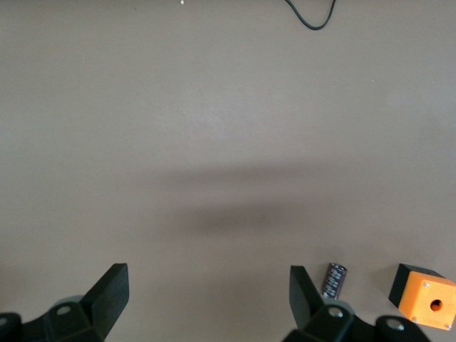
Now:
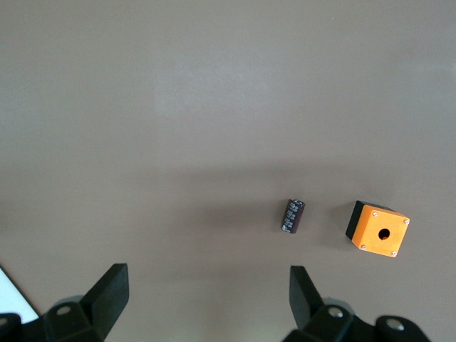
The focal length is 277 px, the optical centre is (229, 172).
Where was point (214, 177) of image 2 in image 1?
[251, 241]
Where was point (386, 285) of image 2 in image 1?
out of view
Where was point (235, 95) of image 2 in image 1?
[273, 158]
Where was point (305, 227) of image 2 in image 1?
[347, 293]
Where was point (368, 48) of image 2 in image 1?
[408, 110]
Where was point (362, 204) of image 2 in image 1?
[407, 268]
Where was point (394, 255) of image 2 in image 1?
[448, 328]
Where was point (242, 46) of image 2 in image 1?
[281, 109]
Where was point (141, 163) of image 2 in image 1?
[173, 228]
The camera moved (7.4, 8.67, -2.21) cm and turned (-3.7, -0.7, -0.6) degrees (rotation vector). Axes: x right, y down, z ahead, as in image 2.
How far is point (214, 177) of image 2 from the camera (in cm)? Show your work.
In image 1: (251, 241)
Lens distortion: small
With the camera's turn undone = (251, 241) rotated by (3.7, 0.7, 0.6) degrees = (253, 223)
Shift in y = 223 - 177 = 46 px
Pixels from centre = 223 - 172 = 51 px
Depth = (focal length * move down - pixels from centre * move ahead) / shift = (277 * 8.67 - 51 * (-2.21)) / 46 = (2401.59 - (-112.71)) / 46 = 2514.3 / 46 = 54.7 cm
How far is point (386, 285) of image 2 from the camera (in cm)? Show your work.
In image 1: out of view, so can't triangulate
Estimated depth ≈ 58.1 cm
